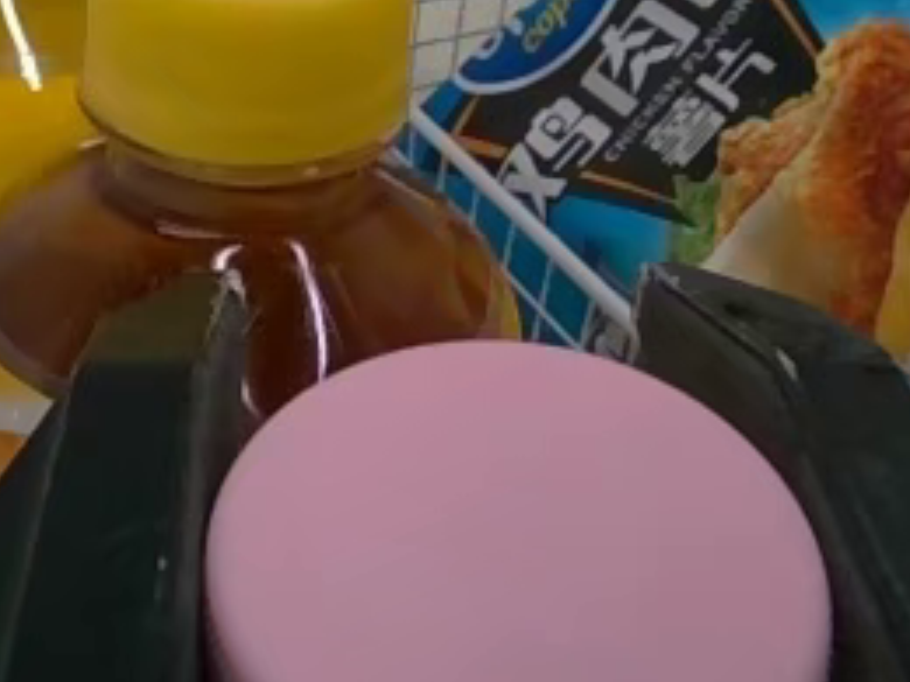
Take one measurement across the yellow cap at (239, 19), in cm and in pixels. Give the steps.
Physical size ≈ 2.7 cm
Edges: (90, 10), (408, 30)
Size in pixels = √((408 − 90)² + (30 − 10)²) = 319 px
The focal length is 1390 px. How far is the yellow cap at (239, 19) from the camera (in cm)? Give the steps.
Depth = focal length × physical size / size in pixels = 1390 × 2.7 / 319 = 11.8 cm
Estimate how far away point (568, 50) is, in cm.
26.7
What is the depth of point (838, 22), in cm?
22.9
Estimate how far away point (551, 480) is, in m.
0.071
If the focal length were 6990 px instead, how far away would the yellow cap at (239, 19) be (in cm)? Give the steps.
Depth = focal length × physical size / size in pixels = 6990 × 2.7 / 319 = 59.2 cm
